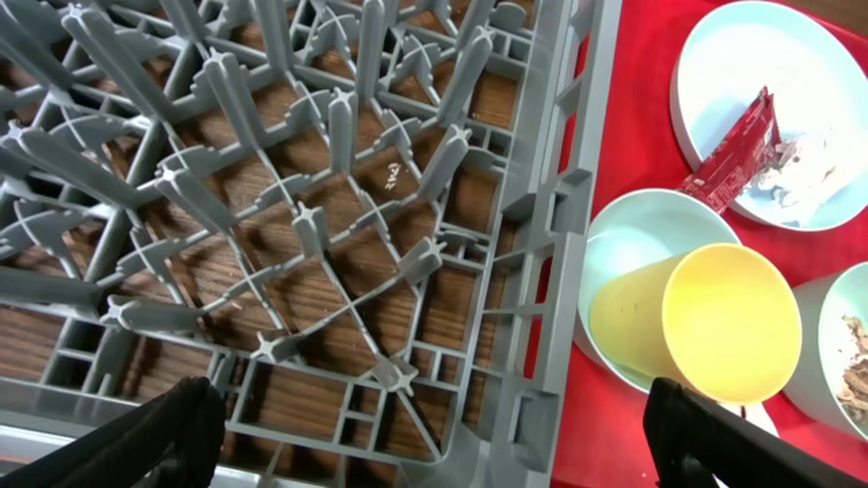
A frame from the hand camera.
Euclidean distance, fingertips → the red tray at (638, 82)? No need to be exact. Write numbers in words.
Three hundred nineteen millimetres
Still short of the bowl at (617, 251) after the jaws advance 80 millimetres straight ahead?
Yes
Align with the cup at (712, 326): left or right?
Right
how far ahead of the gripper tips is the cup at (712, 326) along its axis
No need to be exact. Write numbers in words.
One hundred twenty-two millimetres
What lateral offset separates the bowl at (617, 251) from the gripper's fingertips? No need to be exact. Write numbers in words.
Right: one hundred twenty-two millimetres
